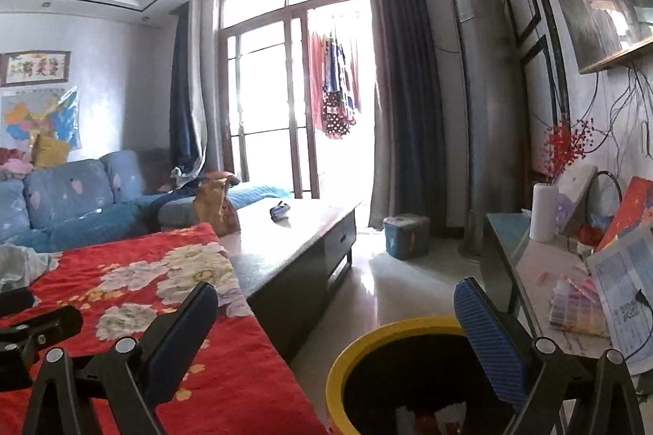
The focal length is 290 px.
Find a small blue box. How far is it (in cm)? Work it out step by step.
Pixel: (407, 232)
Edge pixels: (386, 238), (429, 234)
Size in the image = sqrt((429 - 386)^2 + (238 - 234)^2) = 43 px
True size ≈ 29.7 cm
Distance = focal length * true size / size in the image = 290 * 29.7 / 43 = 200.3 cm
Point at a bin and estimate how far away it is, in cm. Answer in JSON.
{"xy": [422, 362], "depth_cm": 39.4}
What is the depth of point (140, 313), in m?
0.341
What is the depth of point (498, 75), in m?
1.465
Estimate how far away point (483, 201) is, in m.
1.679
